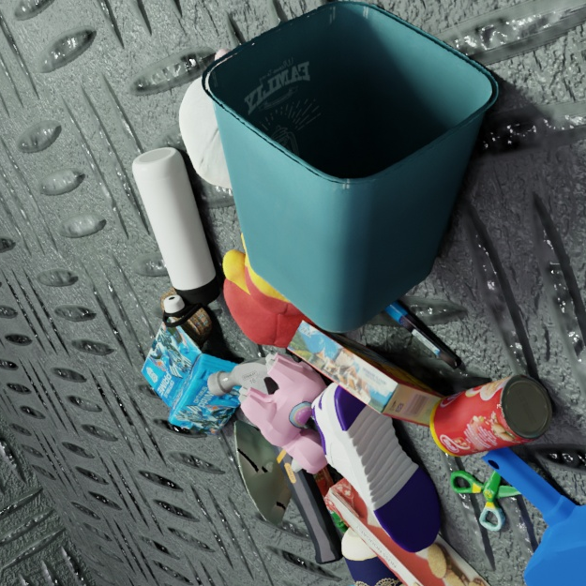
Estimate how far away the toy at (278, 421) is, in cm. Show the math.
Edge pixels: (292, 358), (293, 468)
True size parallel to the image plane ≈ 14.7 cm
Size in the image = √((293 - 292)² + (468 - 358)²) = 110 px
Focal length ≈ 860 px
Depth = focal length · true size / size in the image = 860 · 14.7 / 110 = 114.9 cm
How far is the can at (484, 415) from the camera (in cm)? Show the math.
Edge pixels: (430, 431), (552, 401)
True size parallel to the image plane ≈ 12.8 cm
Size in the image = √((552 - 430)² + (431 - 401)²) = 126 px
Depth = focal length · true size / size in the image = 860 · 12.8 / 126 = 87.4 cm
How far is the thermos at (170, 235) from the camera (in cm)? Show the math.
Edge pixels: (156, 149), (193, 315)
True size parallel to the image plane ≈ 23.4 cm
Size in the image = √((193 - 156)² + (315 - 149)²) = 170 px
Depth = focal length · true size / size in the image = 860 · 23.4 / 170 = 118.4 cm
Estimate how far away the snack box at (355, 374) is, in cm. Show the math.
Edge pixels: (296, 331), (432, 417)
True size parallel to the image plane ≈ 17.7 cm
Size in the image = √((432 - 296)² + (417 - 331)²) = 161 px
Depth = focal length · true size / size in the image = 860 · 17.7 / 161 = 94.5 cm
